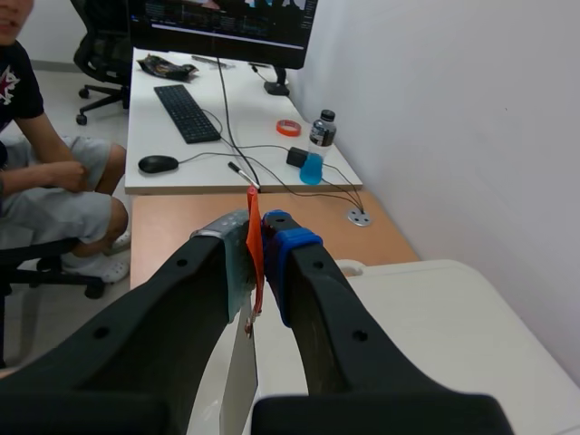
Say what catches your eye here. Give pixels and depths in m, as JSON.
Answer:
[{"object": "handle", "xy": [255, 245], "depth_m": 0.116}]

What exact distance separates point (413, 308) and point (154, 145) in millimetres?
858

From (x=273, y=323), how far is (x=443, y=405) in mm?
419

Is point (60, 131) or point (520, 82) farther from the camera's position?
point (60, 131)

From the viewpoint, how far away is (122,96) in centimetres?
237.2

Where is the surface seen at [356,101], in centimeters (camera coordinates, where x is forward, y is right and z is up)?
(115.4, 19.9, 37.0)

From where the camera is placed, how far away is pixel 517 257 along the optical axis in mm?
673

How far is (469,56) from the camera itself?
745 mm

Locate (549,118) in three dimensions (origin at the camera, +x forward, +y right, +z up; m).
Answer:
(0.603, 0.438, 0.167)

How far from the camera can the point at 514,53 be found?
654mm

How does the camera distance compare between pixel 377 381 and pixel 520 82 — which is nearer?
pixel 377 381

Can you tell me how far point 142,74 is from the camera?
1.389m

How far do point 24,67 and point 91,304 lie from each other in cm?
96.8

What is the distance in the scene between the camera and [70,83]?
2594mm

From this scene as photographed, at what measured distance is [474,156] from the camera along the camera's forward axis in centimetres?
75.0

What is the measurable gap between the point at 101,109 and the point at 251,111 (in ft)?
5.350

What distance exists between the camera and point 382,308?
497mm

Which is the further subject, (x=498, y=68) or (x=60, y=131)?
(x=60, y=131)
